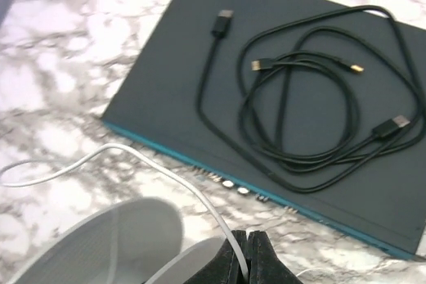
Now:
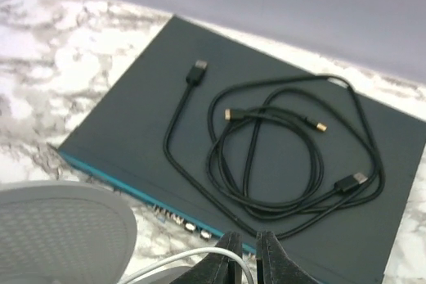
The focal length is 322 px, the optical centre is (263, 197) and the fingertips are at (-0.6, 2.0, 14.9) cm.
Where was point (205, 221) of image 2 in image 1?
[241, 178]
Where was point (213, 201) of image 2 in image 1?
[247, 158]
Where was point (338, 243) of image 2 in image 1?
[377, 192]
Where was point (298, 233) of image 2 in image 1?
[334, 184]
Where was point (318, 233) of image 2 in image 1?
[355, 183]
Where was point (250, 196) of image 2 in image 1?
[284, 149]
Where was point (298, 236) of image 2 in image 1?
[334, 187]
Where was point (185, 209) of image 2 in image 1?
[221, 167]
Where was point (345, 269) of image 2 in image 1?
[384, 219]
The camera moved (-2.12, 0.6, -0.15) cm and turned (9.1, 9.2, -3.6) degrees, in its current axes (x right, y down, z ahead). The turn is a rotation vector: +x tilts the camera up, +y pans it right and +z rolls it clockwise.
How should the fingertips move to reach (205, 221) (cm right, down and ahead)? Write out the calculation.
Match in image 1: (241, 178)
Lens distortion: small
Corrected for the turn = (241, 178) rotated by (-9.1, -9.2, 3.6) degrees = (187, 226)
Shift in x = 187 - 205 = -18 px
Pixels from centre = 187 - 263 = -76 px
Depth = (focal length × move right - pixels from centre × move ahead) / shift = (322 × (-2.12) - (-76) × (-0.15)) / (-18) = (-682.64 - 11.4) / (-18) = -694.04 / (-18) = 38.6 cm
Right of the camera = (x - centre x) × depth / focal length = (205 - 263) × 38.6 / 322 = -7.0 cm
Down from the camera = (y - centre y) × depth / focal length = (221 - 197) × 38.6 / 322 = 2.9 cm
From the fingertips = (right, down, depth) - fingertips = (-7.0, 2.9, 38.6) - (-0.6, 2.0, 14.9) = (-6.4, 0.9, 23.7) cm
Would the fingertips close on that exact spot? no
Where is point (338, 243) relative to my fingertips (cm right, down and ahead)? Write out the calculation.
Match in image 1: (377, 192)
Lens distortion: small
Corrected for the turn = (377, 192) rotated by (-9.1, -9.2, 3.6) degrees = (321, 248)
Shift in x = 321 - 338 = -17 px
Pixels from centre = 321 - 263 = 58 px
Depth = (focal length × move right - pixels from centre × move ahead) / shift = (322 × (-2.12) - 58 × (-0.15)) / (-17) = (-682.64 - (-8.7)) / (-17) = -673.94 / (-17) = 39.6 cm
Right of the camera ≈ 9.4 cm
Down from the camera ≈ 5.7 cm
From the fingertips = (right, down, depth) - fingertips = (9.4, 5.7, 39.6) - (-0.6, 2.0, 14.9) = (10.0, 3.7, 24.7) cm
Would the fingertips close on that exact spot? no
